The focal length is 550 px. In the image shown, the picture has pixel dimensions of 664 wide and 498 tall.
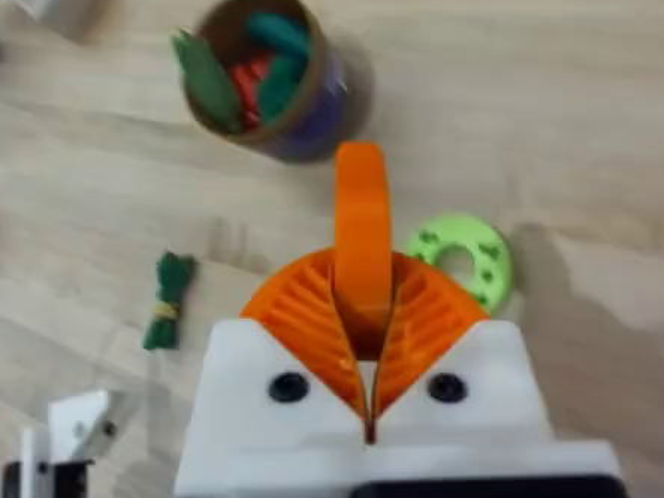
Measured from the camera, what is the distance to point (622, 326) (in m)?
0.394

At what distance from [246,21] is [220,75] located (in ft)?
0.198

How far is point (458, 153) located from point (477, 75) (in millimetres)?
72

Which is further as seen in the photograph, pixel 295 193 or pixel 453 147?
pixel 295 193

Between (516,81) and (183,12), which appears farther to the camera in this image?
(183,12)

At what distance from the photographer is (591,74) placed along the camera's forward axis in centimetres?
43.1

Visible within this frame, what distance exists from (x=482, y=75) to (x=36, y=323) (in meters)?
0.569

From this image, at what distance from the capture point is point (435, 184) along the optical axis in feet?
1.556

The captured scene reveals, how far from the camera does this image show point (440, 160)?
47.6 centimetres

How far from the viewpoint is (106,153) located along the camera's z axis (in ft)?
2.151

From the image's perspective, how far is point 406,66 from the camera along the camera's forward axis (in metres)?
0.503

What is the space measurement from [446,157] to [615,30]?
16.6 cm

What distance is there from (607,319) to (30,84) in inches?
29.23

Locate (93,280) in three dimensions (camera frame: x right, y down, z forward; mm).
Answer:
(-270, 36, 633)

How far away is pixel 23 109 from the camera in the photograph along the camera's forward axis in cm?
73.5

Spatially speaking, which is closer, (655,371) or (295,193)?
(655,371)

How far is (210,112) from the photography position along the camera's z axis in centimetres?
49.0

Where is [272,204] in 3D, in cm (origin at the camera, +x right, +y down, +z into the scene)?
(-5.8, -4.5, 54.4)

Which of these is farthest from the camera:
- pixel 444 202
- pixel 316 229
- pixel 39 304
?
pixel 39 304

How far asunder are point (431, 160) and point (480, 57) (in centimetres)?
10.0

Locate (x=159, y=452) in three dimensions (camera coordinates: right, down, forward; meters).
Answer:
(-0.171, 0.202, 0.553)

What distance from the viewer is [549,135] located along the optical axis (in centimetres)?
43.9

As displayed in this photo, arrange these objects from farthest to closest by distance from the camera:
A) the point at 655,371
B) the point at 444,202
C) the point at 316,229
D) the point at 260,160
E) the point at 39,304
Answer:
the point at 39,304, the point at 260,160, the point at 316,229, the point at 444,202, the point at 655,371
